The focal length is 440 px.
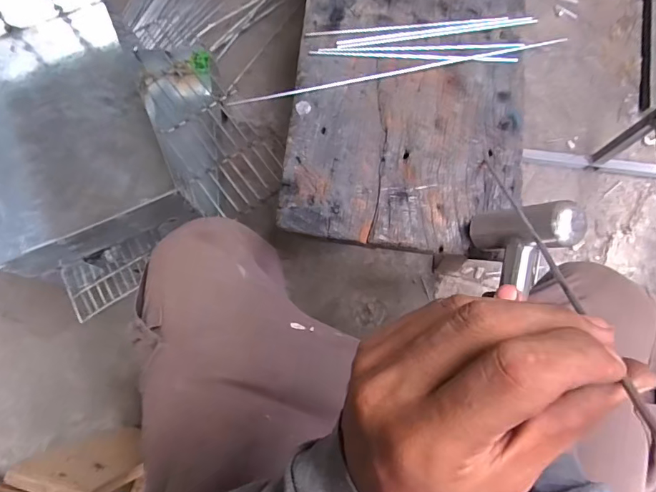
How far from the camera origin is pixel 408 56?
478 millimetres

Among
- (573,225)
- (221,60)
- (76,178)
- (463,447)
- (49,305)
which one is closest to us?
(463,447)

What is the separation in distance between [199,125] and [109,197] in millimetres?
207

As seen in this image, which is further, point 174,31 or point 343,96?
point 174,31

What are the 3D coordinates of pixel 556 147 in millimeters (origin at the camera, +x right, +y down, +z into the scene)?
(465, -200, 890)

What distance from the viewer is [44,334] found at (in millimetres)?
779

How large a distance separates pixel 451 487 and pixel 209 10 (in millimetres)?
1038

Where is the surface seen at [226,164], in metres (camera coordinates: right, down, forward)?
(-0.159, -0.128, 0.684)

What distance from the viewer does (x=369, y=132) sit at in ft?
1.506

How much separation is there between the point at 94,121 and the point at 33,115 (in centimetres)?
7.9

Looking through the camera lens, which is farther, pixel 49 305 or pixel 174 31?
pixel 174 31

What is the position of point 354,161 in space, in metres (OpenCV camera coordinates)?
(0.027, -0.086, 0.450)

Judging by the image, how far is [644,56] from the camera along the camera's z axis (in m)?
0.910

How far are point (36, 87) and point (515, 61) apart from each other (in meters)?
0.620

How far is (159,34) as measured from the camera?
88.1 centimetres

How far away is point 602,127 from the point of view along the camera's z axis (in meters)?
0.909

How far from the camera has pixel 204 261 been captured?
42.6 centimetres

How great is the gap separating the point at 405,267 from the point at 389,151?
1.352 ft

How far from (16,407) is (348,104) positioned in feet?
2.507

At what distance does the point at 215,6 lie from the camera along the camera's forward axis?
0.958 m

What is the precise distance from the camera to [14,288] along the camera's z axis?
79.5 centimetres

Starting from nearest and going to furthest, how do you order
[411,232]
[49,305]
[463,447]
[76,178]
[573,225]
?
[463,447]
[573,225]
[411,232]
[76,178]
[49,305]
